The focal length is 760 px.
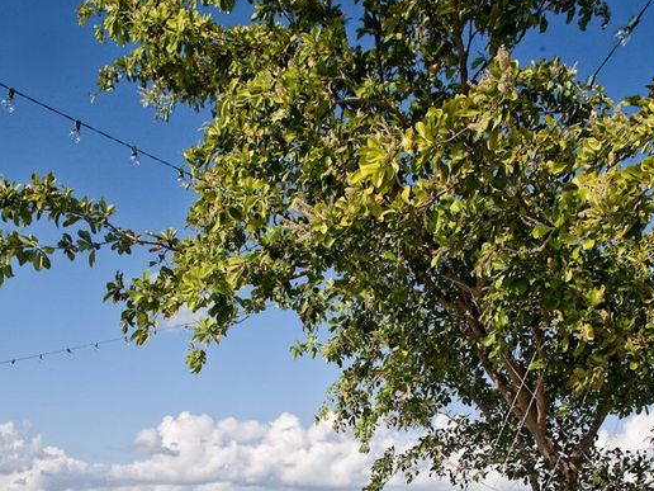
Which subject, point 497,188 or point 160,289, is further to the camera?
point 160,289

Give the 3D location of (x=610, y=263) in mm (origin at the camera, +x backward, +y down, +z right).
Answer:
(-6380, 146, 2349)

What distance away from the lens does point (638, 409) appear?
809 centimetres

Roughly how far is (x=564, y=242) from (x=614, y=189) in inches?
17.0

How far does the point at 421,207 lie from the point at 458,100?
34.9 inches

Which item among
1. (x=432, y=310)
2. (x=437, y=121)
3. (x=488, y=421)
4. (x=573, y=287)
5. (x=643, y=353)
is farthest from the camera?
(x=488, y=421)

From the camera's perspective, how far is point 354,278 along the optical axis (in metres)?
5.95

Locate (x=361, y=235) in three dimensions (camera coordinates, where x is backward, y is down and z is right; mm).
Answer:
(-5534, -74, 253)

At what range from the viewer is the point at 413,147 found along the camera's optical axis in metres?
4.46

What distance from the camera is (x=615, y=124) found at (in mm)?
4707

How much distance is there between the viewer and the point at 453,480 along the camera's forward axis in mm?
10312

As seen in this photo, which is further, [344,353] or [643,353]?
[344,353]

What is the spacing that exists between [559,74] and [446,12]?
4.96 feet

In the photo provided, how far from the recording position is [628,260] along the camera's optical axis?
24.0ft

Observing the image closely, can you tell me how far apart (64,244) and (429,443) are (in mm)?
6346

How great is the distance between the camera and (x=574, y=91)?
23.4ft

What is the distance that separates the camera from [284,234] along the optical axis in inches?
227

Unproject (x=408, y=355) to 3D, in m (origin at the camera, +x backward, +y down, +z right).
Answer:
(-8.82, 1.27, 0.94)

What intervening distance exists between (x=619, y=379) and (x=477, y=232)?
8.21 feet

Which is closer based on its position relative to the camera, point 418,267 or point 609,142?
point 609,142

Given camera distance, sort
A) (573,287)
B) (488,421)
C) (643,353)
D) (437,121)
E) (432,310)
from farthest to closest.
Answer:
(488,421), (432,310), (643,353), (573,287), (437,121)

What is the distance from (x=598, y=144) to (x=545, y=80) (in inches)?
94.7

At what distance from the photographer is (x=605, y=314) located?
5.54 m
